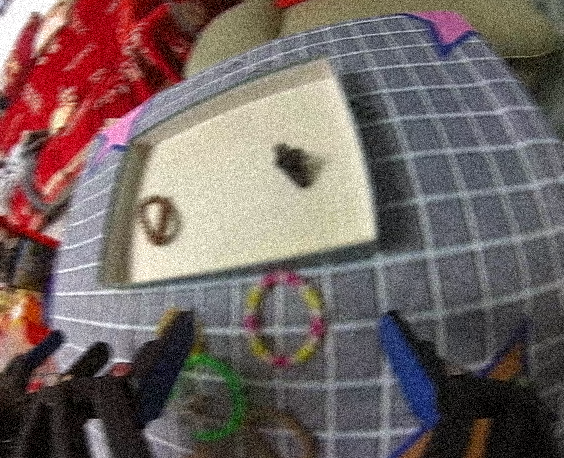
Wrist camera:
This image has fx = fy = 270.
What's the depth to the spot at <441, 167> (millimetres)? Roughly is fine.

187

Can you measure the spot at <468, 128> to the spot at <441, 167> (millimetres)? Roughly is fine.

58

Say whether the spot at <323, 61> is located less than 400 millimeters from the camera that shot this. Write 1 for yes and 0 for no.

1

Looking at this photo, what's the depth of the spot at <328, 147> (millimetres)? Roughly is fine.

229

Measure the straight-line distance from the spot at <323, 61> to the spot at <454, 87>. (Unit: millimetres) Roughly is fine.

141

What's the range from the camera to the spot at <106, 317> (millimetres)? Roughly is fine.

273

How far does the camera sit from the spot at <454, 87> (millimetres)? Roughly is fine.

206

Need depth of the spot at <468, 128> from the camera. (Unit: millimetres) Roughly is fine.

188

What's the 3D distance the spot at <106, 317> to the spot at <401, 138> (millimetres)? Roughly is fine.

386

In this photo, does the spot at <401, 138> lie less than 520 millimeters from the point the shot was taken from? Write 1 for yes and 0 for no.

1

